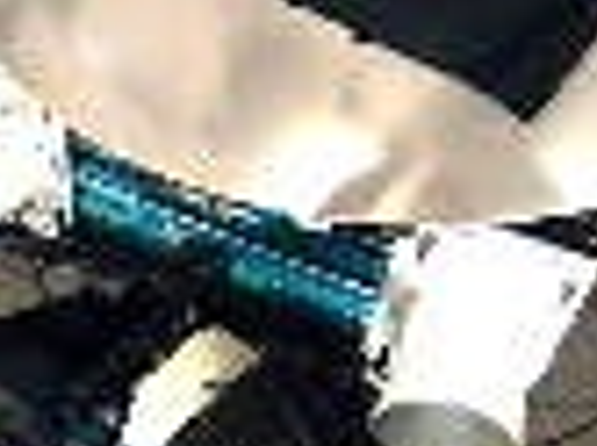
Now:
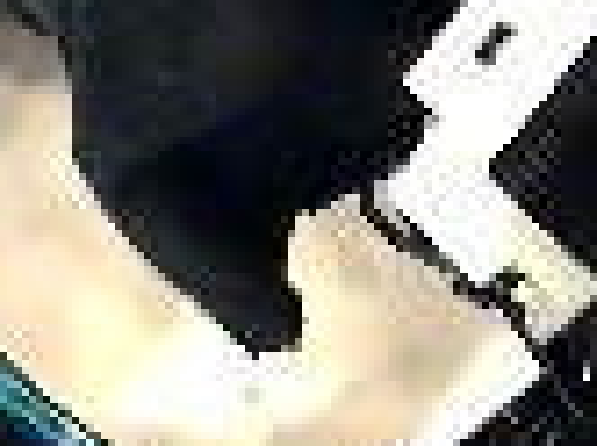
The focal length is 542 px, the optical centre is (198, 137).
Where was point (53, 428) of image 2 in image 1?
[156, 223]
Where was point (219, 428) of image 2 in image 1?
[329, 139]
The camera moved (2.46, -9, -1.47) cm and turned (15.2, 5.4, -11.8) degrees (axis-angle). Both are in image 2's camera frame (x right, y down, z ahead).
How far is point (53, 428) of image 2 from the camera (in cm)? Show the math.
Match in image 1: (156, 223)
Lens distortion: too large to triangulate
Depth by eye ≈ 49.1 cm
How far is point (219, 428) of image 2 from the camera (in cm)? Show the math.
Match in image 1: (329, 139)
Lens distortion: too large to triangulate
Depth by eye ≈ 32.4 cm
